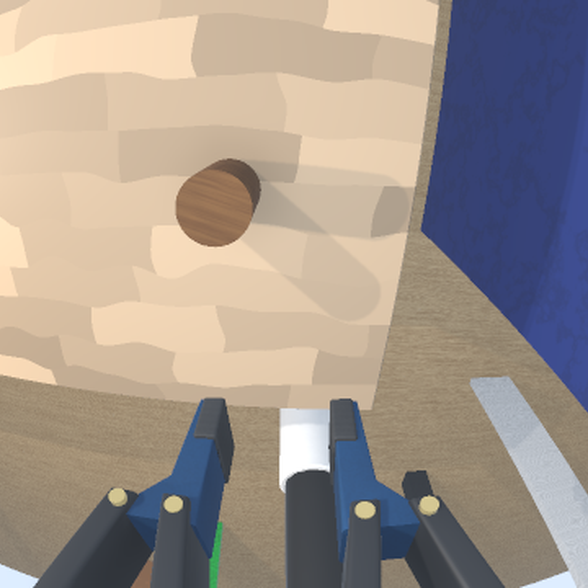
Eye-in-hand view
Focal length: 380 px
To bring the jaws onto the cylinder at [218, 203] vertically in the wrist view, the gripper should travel 1.2 inches up.
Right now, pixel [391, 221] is 10.4 inches from the gripper tips.
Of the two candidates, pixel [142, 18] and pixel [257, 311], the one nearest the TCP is pixel [257, 311].
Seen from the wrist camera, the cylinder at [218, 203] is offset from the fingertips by 2.1 inches to the left.
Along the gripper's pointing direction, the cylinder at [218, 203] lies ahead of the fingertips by 6.7 inches.
